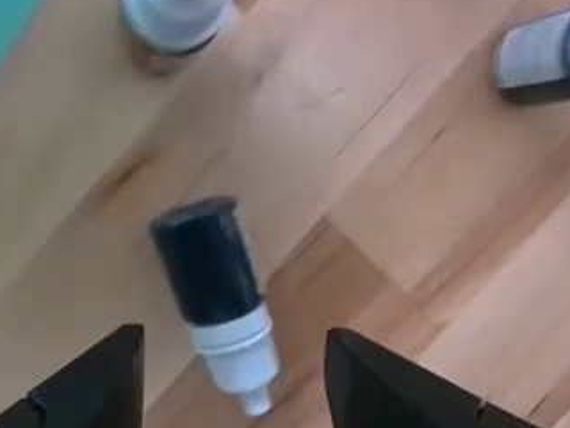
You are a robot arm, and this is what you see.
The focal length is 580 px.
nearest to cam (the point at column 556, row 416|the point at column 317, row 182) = point at column 317, row 182
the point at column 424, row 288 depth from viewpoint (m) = 0.148
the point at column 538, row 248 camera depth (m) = 0.156
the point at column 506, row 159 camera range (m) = 0.151
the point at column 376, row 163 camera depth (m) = 0.141
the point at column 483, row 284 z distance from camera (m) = 0.152
